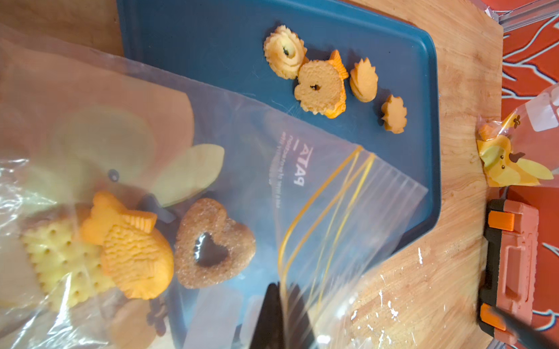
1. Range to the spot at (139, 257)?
That's 5.4 in.
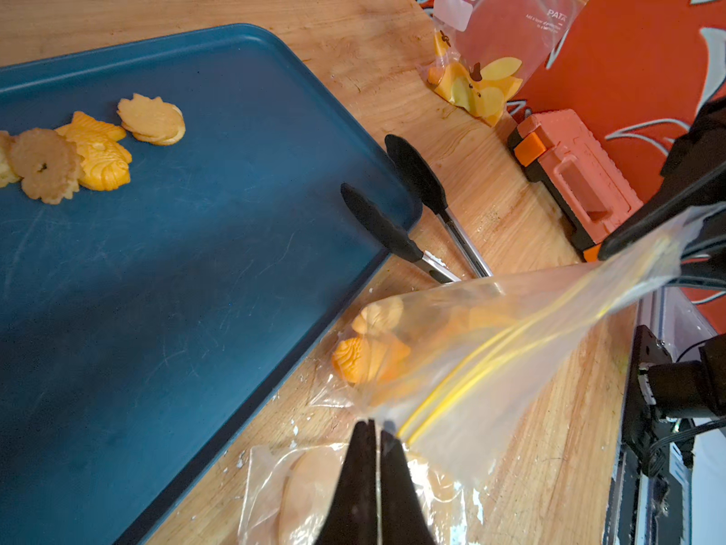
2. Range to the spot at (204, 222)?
That's 9.4 in.
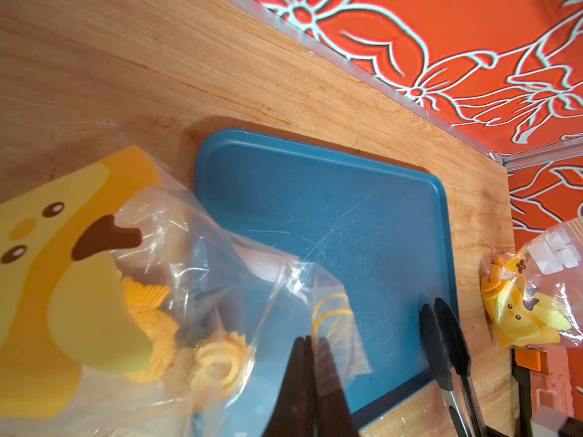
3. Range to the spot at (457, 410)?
That's 11.5 in.
